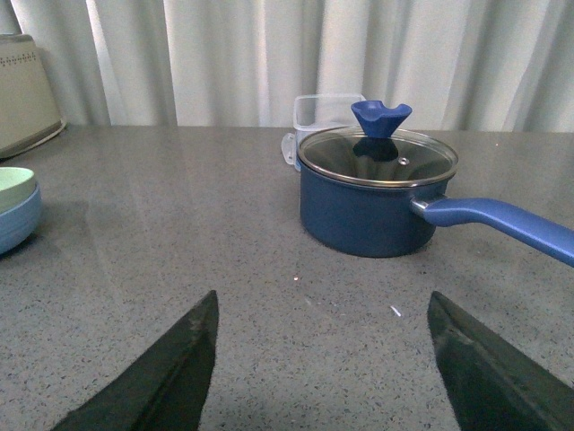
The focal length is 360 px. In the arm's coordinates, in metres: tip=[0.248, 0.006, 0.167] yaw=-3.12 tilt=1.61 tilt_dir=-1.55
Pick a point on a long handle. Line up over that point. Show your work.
Long handle: at (503, 223)
Going straight down, the gripper lands: below the image
Offset right in the image ≈ 0.149 m
Offset up in the image ≈ 0.152 m
Image right, in the arm's axes = (cos(yaw), sin(yaw)) = (cos(-3.12), sin(-3.12)) = (-1.000, -0.022)
Image up, in the arm's axes = (-sin(yaw), cos(yaw)) = (0.022, -1.000)
Move = offset right × image right + offset up × image up = 0.149 × (-1.000, -0.022) + 0.152 × (0.022, -1.000) = (-0.146, -0.155) m
New position = tip + move = (0.248, 0.006) + (-0.146, -0.155) = (0.102, -0.149) m
Length of the move = √((-0.146)² + (-0.155)²) = 0.213 m
Lined up already (within 0.02 m)? 0.213 ≥ 0.02, so no
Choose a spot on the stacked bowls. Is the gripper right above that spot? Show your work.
Stacked bowls: at (15, 215)
Going straight down, the gripper lands: below the image
Offset right in the image ≈ -0.281 m
Offset up in the image ≈ 0.235 m
Image right, in the arm's axes = (cos(yaw), sin(yaw)) = (cos(-3.12), sin(-3.12)) = (-1.000, -0.022)
Image up, in the arm's axes = (-sin(yaw), cos(yaw)) = (0.022, -1.000)
Move = offset right × image right + offset up × image up = -0.281 × (-1.000, -0.022) + 0.235 × (0.022, -1.000) = (0.286, -0.229) m
New position = tip + move = (0.248, 0.006) + (0.286, -0.229) = (0.534, -0.223) m
Length of the move = √(0.286² + (-0.229)²) = 0.366 m
Lined up (within 0.02 m)? 0.366 ≥ 0.02, so no
